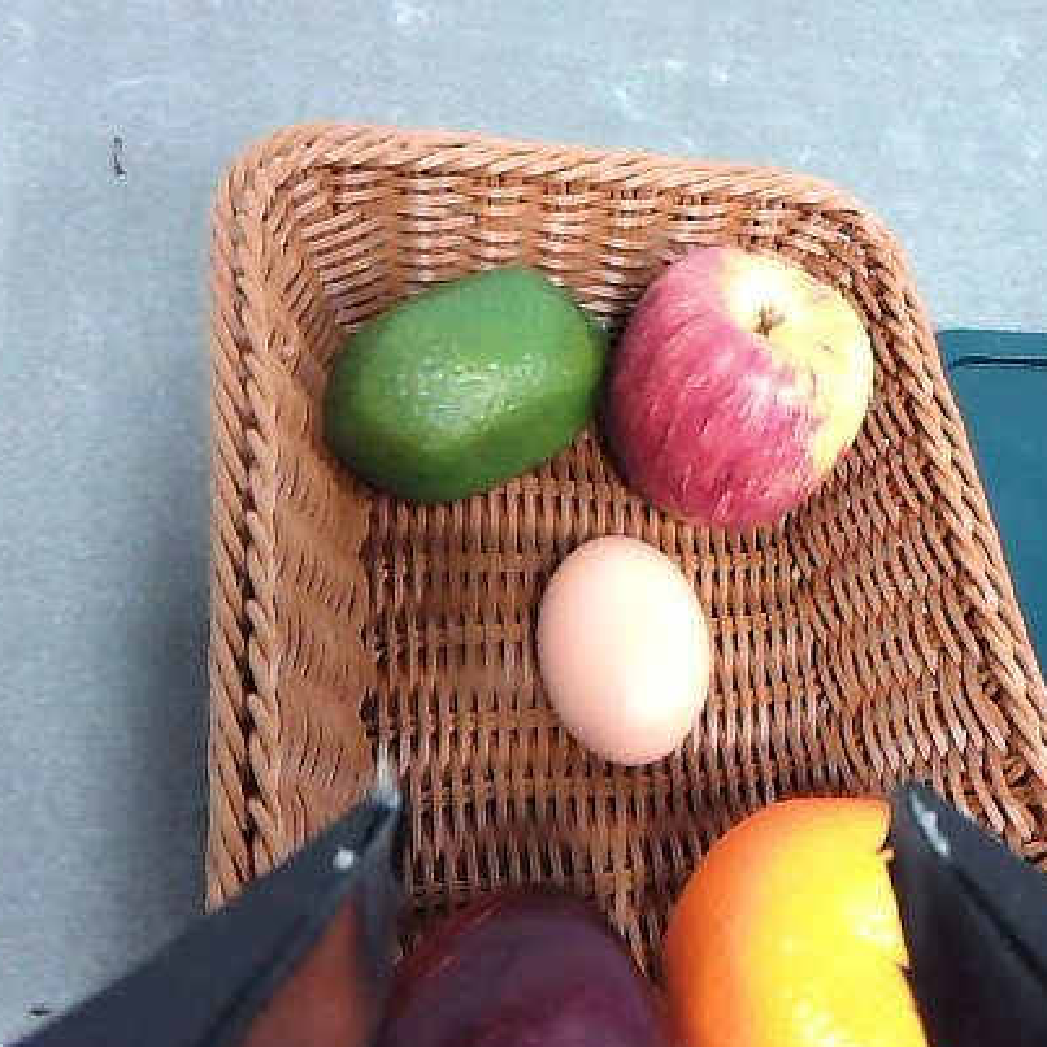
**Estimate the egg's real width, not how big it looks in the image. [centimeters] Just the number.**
4.4

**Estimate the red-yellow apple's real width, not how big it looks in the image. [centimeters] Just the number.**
6.7

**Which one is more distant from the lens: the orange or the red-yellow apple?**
red-yellow apple

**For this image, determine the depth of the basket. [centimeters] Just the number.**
31.3

